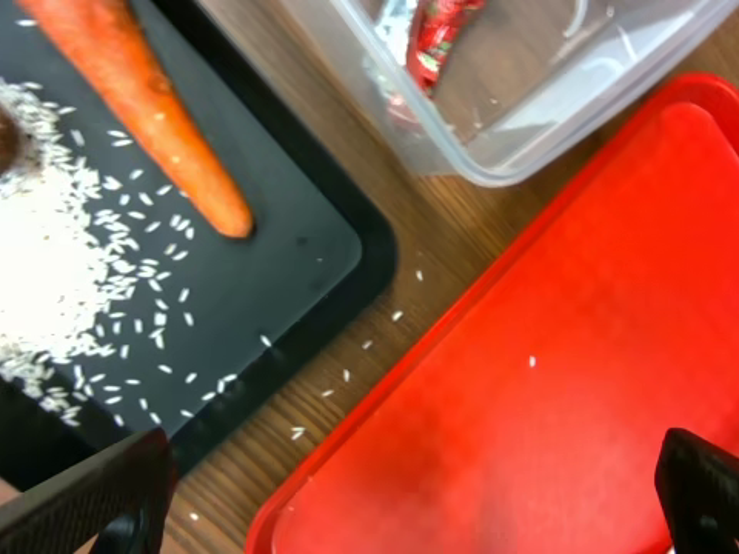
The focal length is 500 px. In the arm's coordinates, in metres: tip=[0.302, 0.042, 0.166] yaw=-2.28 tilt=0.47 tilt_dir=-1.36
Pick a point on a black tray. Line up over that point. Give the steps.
Black tray: at (296, 263)
Going straight down, the gripper lands at: (320, 313)
Offset right in the picture: about -0.012 m
Offset up in the picture: about 0.026 m
Picture right, in the arm's axes = (cos(yaw), sin(yaw)) = (cos(-2.28), sin(-2.28)) = (-0.651, -0.759)
Picture up, in the arm's axes = (-sin(yaw), cos(yaw)) = (0.759, -0.651)
Move = offset right * picture right + offset up * picture up = -0.012 * (-0.651, -0.759) + 0.026 * (0.759, -0.651) = (0.028, -0.008) m
Goal = tip + move = (0.302, 0.042) + (0.028, -0.008) = (0.330, 0.034) m
Length of the move = sqrt(0.028^2 + (-0.008)^2) = 0.029 m
Already lined up (within 0.02 m)? 0.029 >= 0.02, so no
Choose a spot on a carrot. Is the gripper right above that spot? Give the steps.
Carrot: at (157, 106)
Going straight down, the gripper lands at: (320, 313)
Offset right in the picture: about -0.069 m
Offset up in the picture: about 0.093 m
Picture right, in the arm's axes = (cos(yaw), sin(yaw)) = (cos(-2.28), sin(-2.28)) = (-0.651, -0.759)
Picture up, in the arm's axes = (-sin(yaw), cos(yaw)) = (0.759, -0.651)
Move = offset right * picture right + offset up * picture up = -0.069 * (-0.651, -0.759) + 0.093 * (0.759, -0.651) = (0.116, -0.008) m
Goal = tip + move = (0.302, 0.042) + (0.116, -0.008) = (0.418, 0.034) m
Length of the move = sqrt(0.116^2 + (-0.008)^2) = 0.116 m
Lined up (within 0.02 m)? 0.116 >= 0.02, so no
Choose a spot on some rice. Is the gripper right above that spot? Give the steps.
Rice: at (19, 263)
Going straight down, the gripper lands at: (320, 313)
Offset right in the picture: about -0.133 m
Offset up in the picture: about 0.026 m
Picture right, in the arm's axes = (cos(yaw), sin(yaw)) = (cos(-2.28), sin(-2.28)) = (-0.651, -0.759)
Picture up, in the arm's axes = (-sin(yaw), cos(yaw)) = (0.759, -0.651)
Move = offset right * picture right + offset up * picture up = -0.133 * (-0.651, -0.759) + 0.026 * (0.759, -0.651) = (0.106, 0.084) m
Goal = tip + move = (0.302, 0.042) + (0.106, 0.084) = (0.408, 0.126) m
Length of the move = sqrt(0.106^2 + 0.084^2) = 0.135 m
Lined up (within 0.02 m)? 0.135 >= 0.02, so no
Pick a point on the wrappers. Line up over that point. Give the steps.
Wrappers: at (442, 37)
Going straight down, the gripper lands at: (320, 313)
Offset right in the picture: about 0.060 m
Offset up in the picture: about 0.141 m
Picture right, in the arm's axes = (cos(yaw), sin(yaw)) = (cos(-2.28), sin(-2.28)) = (-0.651, -0.759)
Picture up, in the arm's axes = (-sin(yaw), cos(yaw)) = (0.759, -0.651)
Move = offset right * picture right + offset up * picture up = 0.060 * (-0.651, -0.759) + 0.141 * (0.759, -0.651) = (0.068, -0.137) m
Goal = tip + move = (0.302, 0.042) + (0.068, -0.137) = (0.370, -0.095) m
Length of the move = sqrt(0.068^2 + (-0.137)^2) = 0.153 m
Already lined up (within 0.02 m)? 0.153 >= 0.02, so no
